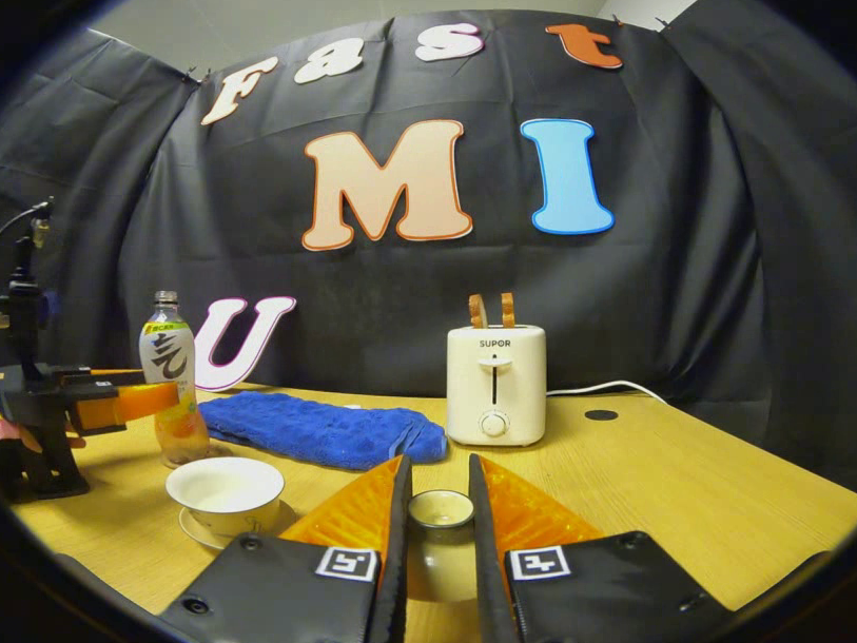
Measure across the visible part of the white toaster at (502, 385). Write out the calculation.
True size ≈ 12.8 cm
Edges: (447, 385), (545, 385)
Size in pixels = 545 - 447 = 98 px
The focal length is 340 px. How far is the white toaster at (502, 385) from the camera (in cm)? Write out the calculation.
Distance from the camera = focal length * true size / size in pixels = 340 * 12.8 / 98 = 44.4 cm
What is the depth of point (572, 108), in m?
0.641
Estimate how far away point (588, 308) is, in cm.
66.5
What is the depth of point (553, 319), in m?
0.680
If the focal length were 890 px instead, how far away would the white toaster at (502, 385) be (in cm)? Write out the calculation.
Distance from the camera = focal length * true size / size in pixels = 890 * 12.8 / 98 = 116.2 cm
